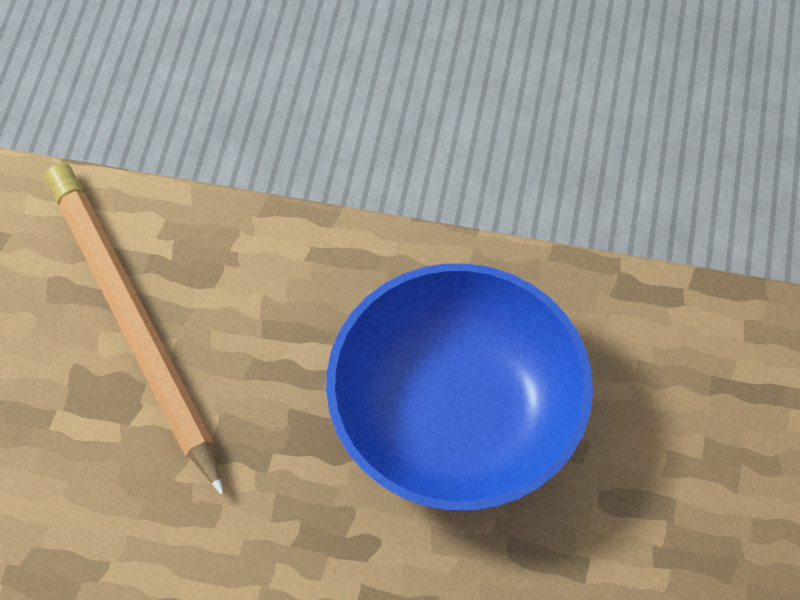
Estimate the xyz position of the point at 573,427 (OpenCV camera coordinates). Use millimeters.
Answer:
(58, 42, 459)

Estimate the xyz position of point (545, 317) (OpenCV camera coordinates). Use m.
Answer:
(0.050, 0.006, 0.479)

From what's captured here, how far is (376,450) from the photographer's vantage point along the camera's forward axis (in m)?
0.470

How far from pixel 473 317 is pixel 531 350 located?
0.94 inches

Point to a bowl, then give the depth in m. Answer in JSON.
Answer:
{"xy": [459, 386], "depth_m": 0.487}

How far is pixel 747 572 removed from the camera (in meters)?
0.462

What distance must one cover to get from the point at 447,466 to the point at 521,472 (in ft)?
0.086

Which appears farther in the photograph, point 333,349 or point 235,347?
point 235,347

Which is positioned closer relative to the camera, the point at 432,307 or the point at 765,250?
the point at 432,307

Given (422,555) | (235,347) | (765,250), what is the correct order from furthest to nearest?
1. (765,250)
2. (235,347)
3. (422,555)

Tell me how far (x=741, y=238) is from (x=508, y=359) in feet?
3.669

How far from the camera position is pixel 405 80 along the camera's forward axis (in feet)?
5.396

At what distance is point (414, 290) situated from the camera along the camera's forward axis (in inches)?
19.07

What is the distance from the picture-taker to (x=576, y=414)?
462 millimetres

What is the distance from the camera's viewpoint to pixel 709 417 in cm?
48.6

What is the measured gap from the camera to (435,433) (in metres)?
0.480

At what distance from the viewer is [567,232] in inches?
61.21

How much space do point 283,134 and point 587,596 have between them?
1.206 meters
